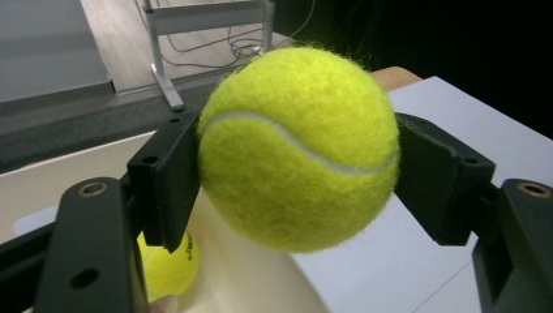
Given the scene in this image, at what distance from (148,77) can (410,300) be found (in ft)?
6.326

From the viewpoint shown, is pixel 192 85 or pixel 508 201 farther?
pixel 192 85

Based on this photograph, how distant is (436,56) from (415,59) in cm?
11.8

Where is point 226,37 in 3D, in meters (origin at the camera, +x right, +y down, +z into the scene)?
(-0.424, -1.011, 2.388)

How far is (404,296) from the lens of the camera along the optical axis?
28.1 centimetres

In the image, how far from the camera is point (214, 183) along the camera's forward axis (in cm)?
9.4

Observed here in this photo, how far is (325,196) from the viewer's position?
81 mm

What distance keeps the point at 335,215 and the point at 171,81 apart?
1919 mm

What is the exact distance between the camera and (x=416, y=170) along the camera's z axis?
9.4 centimetres

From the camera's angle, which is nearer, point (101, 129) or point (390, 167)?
point (390, 167)

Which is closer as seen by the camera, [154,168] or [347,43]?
[154,168]

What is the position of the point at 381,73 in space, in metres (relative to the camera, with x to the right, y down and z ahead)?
(0.255, -0.202, 0.685)

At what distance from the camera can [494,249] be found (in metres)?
0.073

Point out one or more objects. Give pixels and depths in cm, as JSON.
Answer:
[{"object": "tennis ball", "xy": [299, 149], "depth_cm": 8.0}, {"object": "white bin", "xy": [39, 189], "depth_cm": 18.6}]

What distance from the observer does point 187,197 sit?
92 mm

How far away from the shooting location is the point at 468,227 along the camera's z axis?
0.083 meters

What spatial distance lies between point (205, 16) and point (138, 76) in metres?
0.574

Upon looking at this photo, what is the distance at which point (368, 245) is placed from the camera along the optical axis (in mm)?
318
